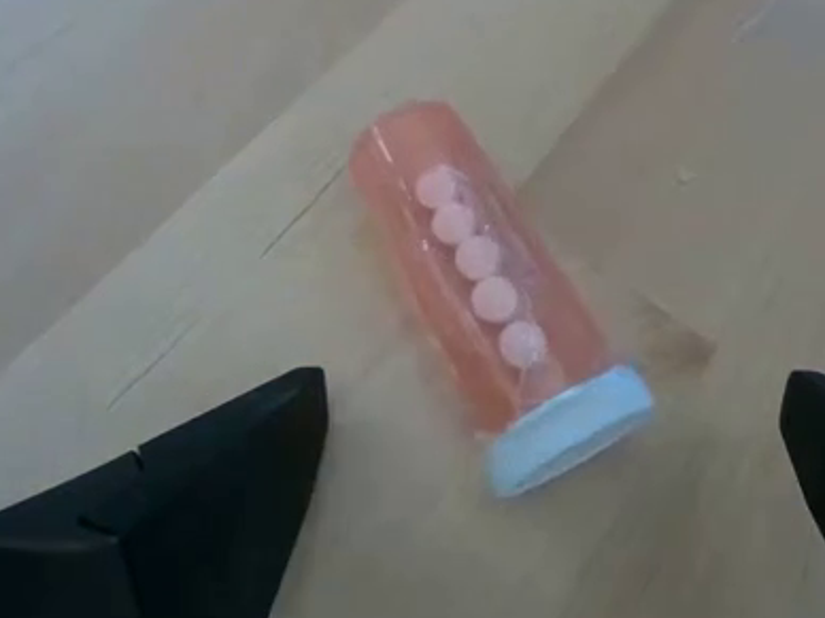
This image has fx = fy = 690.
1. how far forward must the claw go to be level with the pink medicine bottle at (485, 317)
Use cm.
Close to 1.3 cm.
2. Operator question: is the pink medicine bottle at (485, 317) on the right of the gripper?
No
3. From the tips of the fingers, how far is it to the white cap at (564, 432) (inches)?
About 0.2 in.
